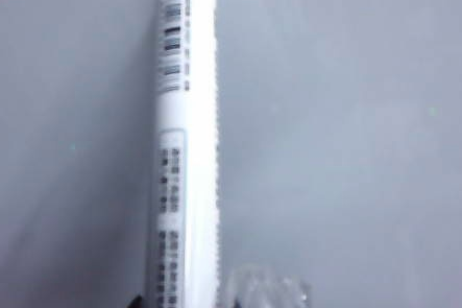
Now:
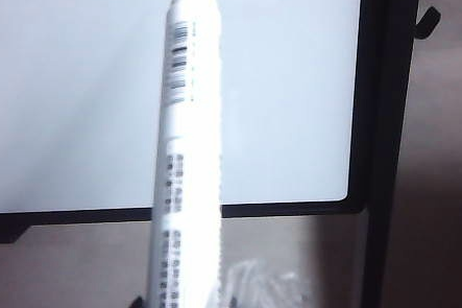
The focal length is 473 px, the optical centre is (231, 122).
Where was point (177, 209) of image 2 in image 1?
moved
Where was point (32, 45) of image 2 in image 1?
out of view
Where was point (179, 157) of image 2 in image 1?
moved
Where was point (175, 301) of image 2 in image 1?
moved
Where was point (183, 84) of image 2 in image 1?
moved
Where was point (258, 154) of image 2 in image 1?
out of view
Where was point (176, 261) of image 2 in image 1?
moved
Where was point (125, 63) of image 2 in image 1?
out of view
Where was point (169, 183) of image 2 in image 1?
moved
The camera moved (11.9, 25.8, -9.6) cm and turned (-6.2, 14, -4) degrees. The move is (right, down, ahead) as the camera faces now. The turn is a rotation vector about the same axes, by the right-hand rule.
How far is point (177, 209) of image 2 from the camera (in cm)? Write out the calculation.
Same point in image 1: it moved, so can't triangulate
Depth ~ 9.5 cm
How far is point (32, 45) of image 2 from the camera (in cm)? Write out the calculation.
Same point in image 1: out of view, so can't triangulate
Depth ~ 38.2 cm
